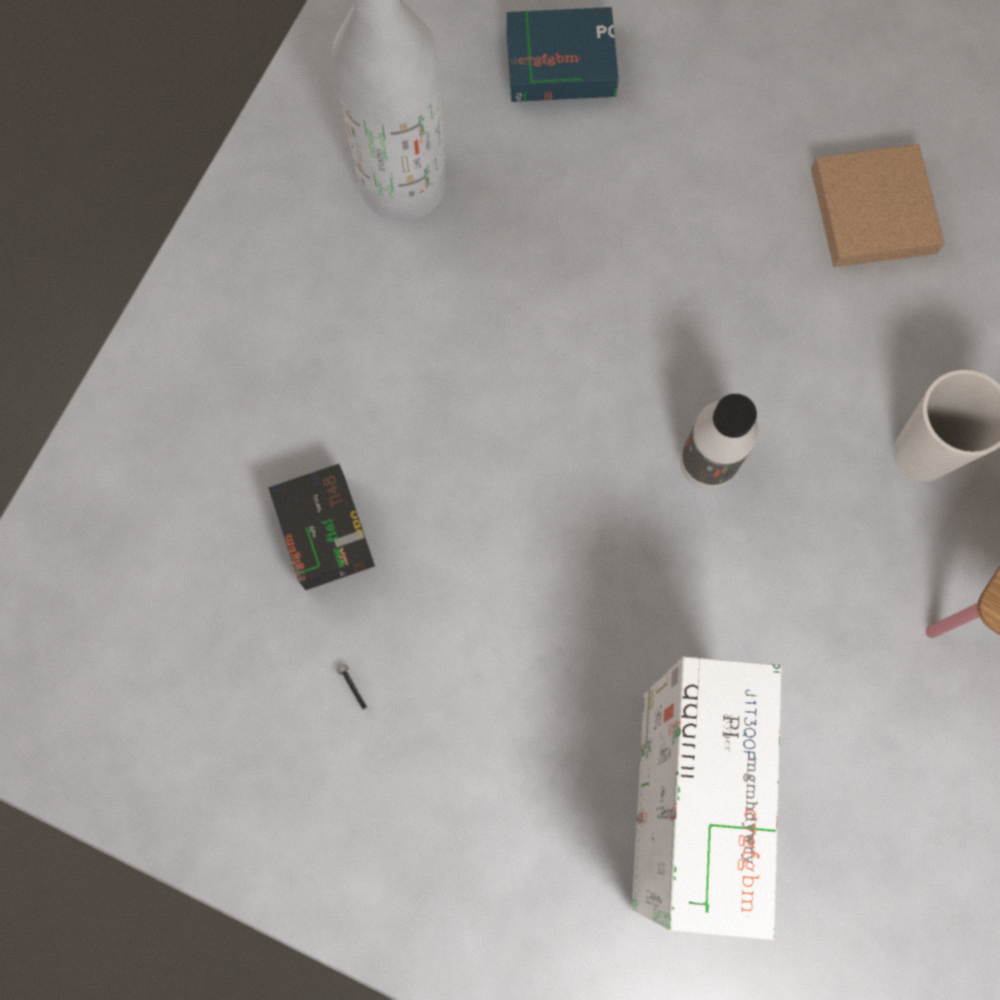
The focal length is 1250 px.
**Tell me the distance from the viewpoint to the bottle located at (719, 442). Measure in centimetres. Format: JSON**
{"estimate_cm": 92.2}

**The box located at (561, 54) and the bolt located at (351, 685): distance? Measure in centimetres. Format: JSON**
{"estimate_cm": 57.1}

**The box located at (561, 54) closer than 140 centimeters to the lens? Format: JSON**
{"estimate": true}

